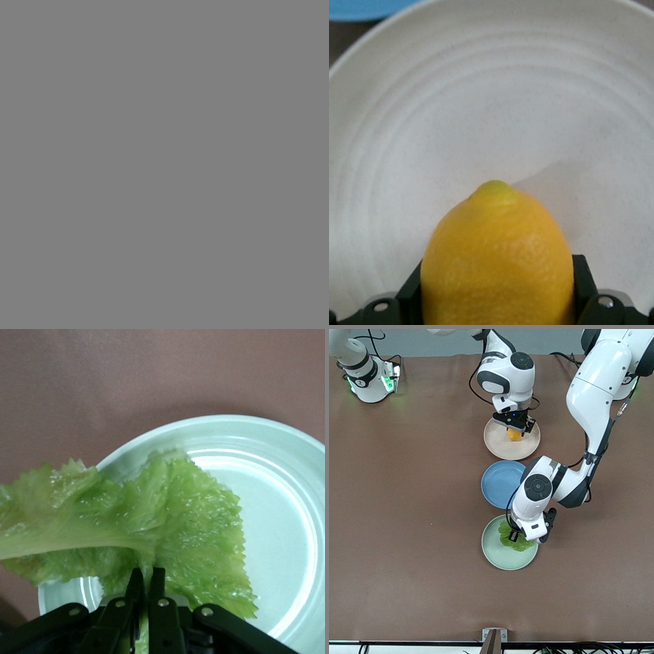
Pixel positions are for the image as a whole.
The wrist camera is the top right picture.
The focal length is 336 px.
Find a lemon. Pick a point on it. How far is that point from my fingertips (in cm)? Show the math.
Where the fingertips would meet: pixel (503, 269), depth ≈ 16.4 cm
Lemon: pixel (498, 275), depth ≈ 11.5 cm
Ahead = object depth − fingertip depth = 11.5 − 16.4 = -4.9 cm
Right of the fingertips ≈ 0.1 cm
Down from the fingertips ≈ -1.6 cm
Straight-line distance = √(ahead² + right² + down²) = √((-4.9)² + 0.1² + (-1.6)²) = 5.2 cm
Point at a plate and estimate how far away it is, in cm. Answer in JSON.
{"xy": [533, 112], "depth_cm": 16.8}
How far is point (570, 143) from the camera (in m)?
0.168
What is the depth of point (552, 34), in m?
0.160
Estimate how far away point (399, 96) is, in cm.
16.4
